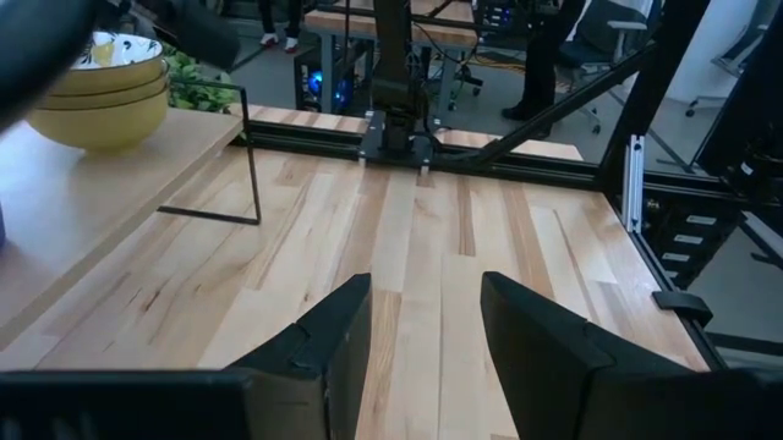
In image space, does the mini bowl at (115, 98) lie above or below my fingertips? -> Above.
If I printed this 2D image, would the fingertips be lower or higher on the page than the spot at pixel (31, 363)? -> Higher.
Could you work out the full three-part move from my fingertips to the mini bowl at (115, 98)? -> Left by 22.7 centimeters, then up by 4.3 centimeters, then forward by 22.2 centimeters.
